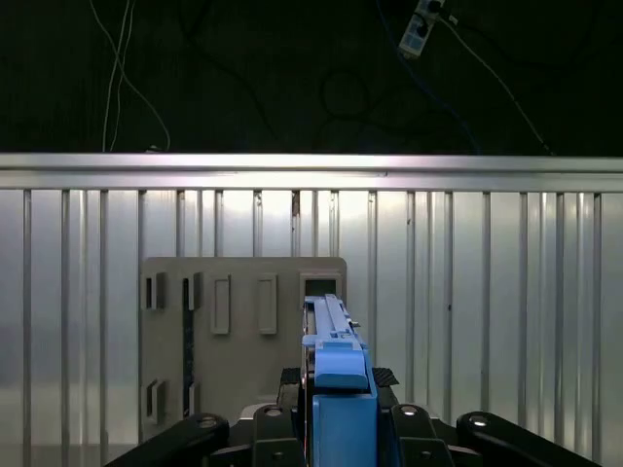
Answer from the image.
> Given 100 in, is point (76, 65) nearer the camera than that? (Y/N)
Y
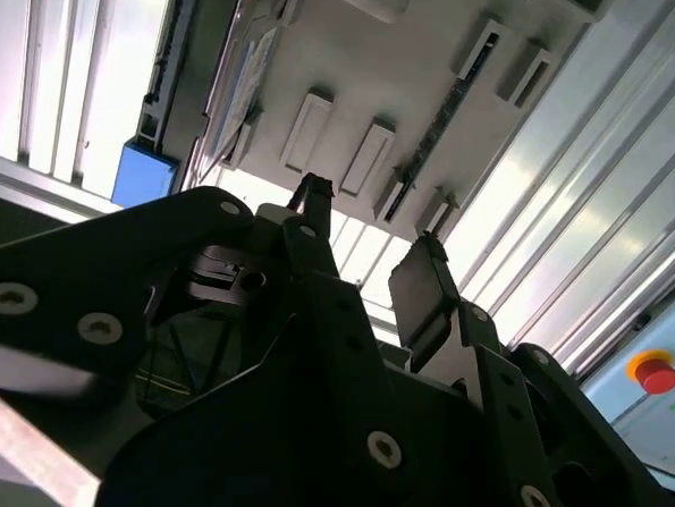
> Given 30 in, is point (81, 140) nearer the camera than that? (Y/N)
Y
